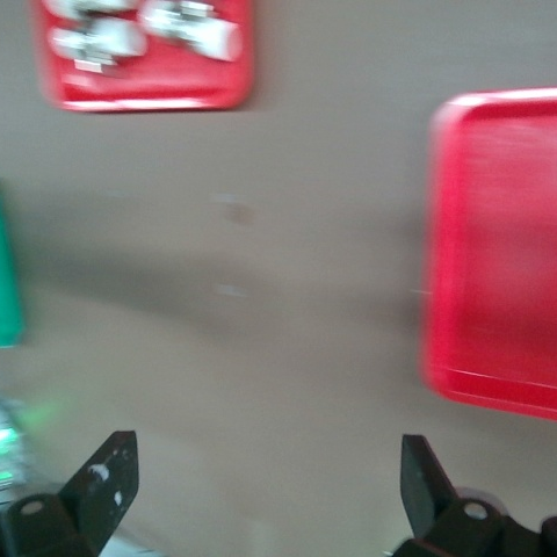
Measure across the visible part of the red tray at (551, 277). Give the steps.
Real size ≈ 33.7 cm
Edges: (547, 88), (547, 417)
Apparent size = 417 − 88 = 329 px
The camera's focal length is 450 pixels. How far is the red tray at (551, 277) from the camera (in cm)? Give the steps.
Distance = focal length × real size ÷ apparent size = 450 × 33.7 ÷ 329 = 46.1 cm
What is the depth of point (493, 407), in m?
0.51
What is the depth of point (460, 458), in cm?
57.0
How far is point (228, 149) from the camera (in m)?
0.59
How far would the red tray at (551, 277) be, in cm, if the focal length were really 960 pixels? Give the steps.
Distance = focal length × real size ÷ apparent size = 960 × 33.7 ÷ 329 = 98.3 cm
